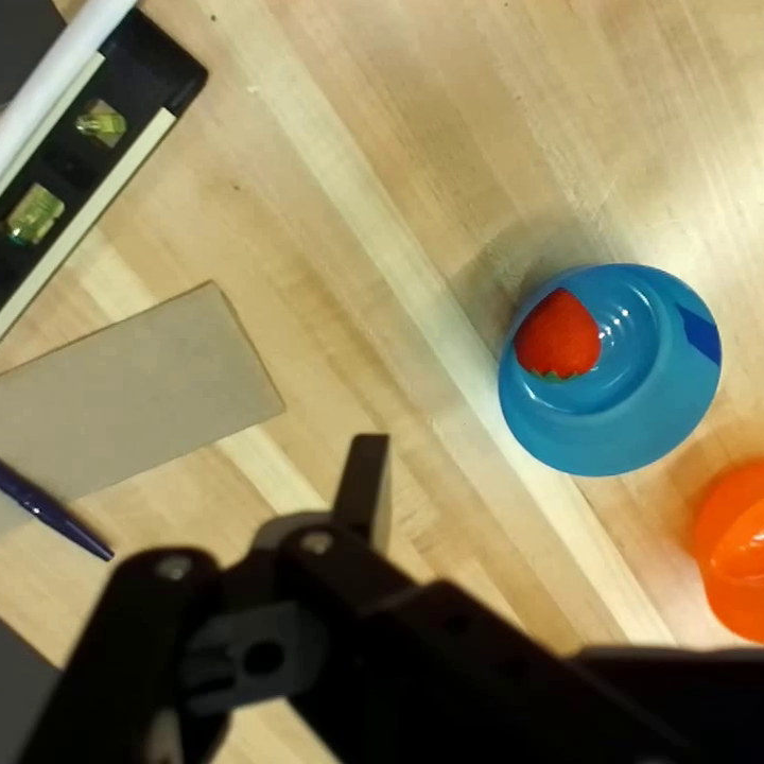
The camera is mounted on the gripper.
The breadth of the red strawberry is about 4 cm.
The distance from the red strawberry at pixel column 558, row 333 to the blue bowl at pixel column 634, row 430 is 9 cm.
